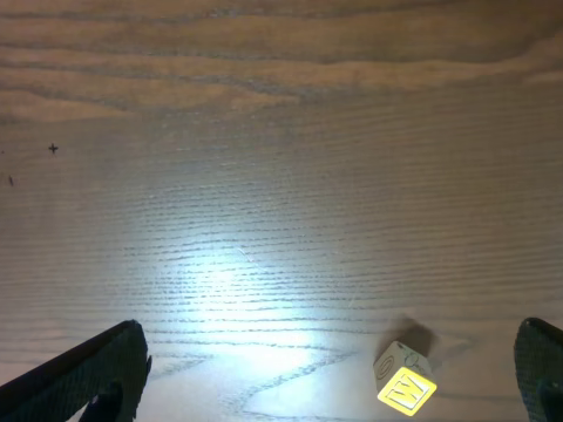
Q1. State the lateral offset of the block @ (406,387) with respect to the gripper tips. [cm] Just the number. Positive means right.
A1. +5

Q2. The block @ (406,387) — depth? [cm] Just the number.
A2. 25

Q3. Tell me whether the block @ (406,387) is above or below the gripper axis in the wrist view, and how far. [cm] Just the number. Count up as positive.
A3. -14

